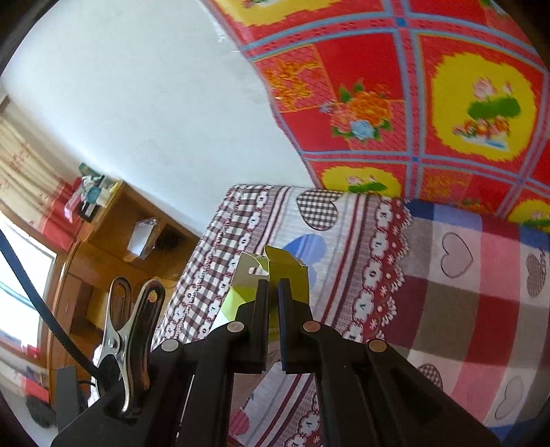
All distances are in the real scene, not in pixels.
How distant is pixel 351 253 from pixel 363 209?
0.06 metres

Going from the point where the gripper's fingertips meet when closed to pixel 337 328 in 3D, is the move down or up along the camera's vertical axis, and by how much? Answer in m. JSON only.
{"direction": "down", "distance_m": 0.074}

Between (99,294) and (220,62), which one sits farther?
(99,294)

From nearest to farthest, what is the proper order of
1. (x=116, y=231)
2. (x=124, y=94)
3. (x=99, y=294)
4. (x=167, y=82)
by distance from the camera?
(x=167, y=82), (x=124, y=94), (x=116, y=231), (x=99, y=294)

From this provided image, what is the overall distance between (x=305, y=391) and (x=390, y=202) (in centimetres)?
26.3

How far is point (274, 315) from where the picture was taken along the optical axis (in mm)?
110

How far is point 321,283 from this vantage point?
0.25 m

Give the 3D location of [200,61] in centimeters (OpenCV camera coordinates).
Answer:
(-8.6, -19.4, 17.2)

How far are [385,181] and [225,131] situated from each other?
0.23m

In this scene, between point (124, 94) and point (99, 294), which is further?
point (99, 294)

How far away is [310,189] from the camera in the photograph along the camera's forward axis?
0.33 metres

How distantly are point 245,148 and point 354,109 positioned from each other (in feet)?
0.60

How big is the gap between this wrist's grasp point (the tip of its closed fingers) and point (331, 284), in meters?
0.14

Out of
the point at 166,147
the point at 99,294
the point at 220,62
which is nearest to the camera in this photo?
the point at 220,62

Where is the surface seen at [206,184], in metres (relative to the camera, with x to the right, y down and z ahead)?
(-0.174, -0.117, 0.495)

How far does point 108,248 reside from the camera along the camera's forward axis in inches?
44.25

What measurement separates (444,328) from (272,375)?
0.21 meters

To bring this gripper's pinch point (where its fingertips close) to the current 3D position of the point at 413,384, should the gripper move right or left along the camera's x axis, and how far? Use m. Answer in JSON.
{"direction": "right", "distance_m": 0.043}

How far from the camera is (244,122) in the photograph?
0.829ft

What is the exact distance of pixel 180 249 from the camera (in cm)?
147.3

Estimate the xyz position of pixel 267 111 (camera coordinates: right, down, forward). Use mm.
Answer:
(-11, -140, 220)

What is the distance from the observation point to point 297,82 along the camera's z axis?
0.16 m

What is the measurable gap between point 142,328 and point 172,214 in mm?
1101

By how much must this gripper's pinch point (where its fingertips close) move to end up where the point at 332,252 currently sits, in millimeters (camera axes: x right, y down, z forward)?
(72, -10, 137)

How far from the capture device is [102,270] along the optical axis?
4.207ft

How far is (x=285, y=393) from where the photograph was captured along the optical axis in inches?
7.89

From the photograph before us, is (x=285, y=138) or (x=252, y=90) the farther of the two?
(x=285, y=138)
